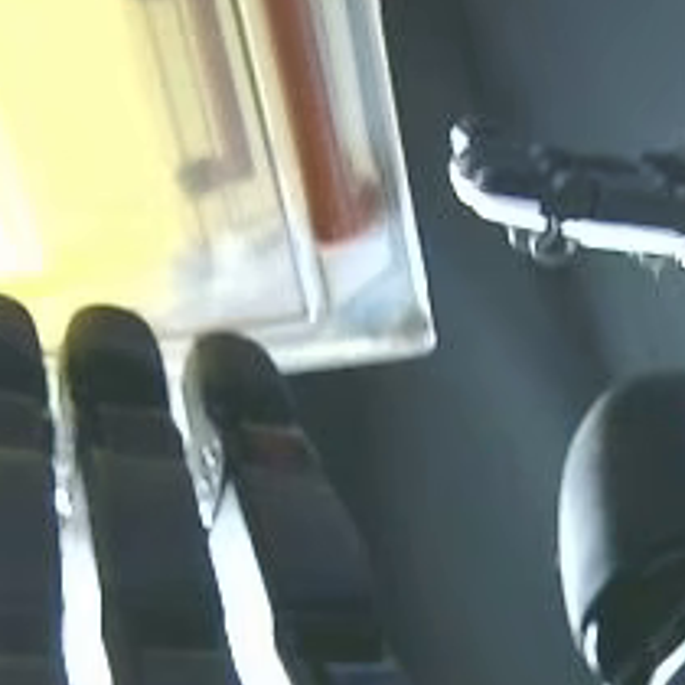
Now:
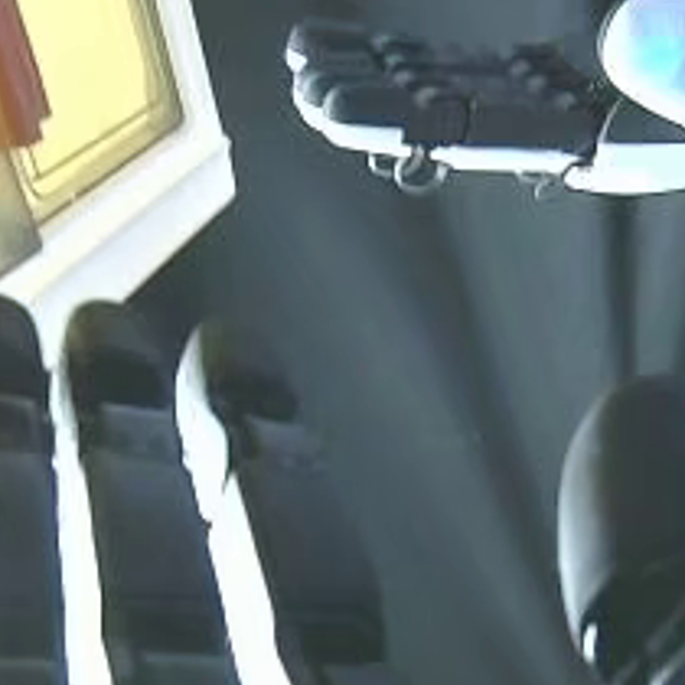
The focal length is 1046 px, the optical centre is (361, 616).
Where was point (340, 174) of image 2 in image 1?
[501, 283]
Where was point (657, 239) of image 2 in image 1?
out of view
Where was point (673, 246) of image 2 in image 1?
out of view
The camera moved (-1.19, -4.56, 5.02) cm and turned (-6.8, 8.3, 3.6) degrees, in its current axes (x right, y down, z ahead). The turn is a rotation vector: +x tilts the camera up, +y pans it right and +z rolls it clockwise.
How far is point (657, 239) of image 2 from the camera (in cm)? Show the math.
Same point in image 1: out of view, so can't triangulate
Estimated depth ≈ 74.7 cm
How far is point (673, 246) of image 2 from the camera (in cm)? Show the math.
Same point in image 1: out of view, so can't triangulate
Estimated depth ≈ 74.7 cm
